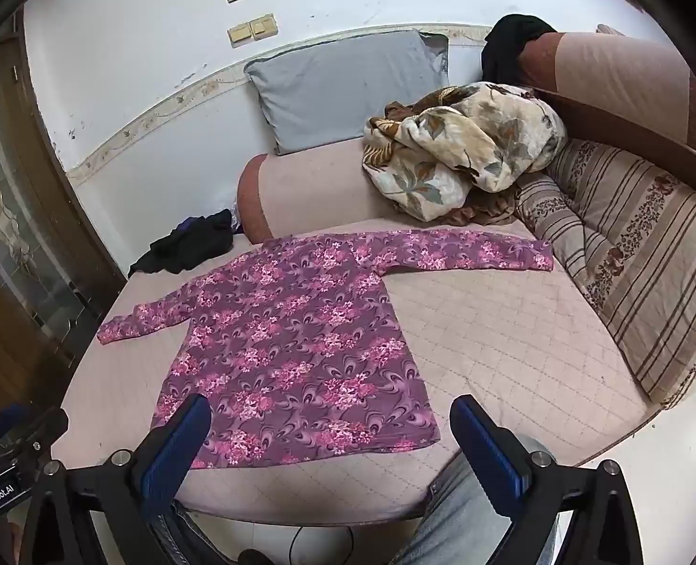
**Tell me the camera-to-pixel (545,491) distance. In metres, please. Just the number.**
0.047

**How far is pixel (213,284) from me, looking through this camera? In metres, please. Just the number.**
0.630

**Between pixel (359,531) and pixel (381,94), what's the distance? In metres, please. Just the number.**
1.208

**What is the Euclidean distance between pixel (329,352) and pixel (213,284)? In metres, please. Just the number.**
0.352

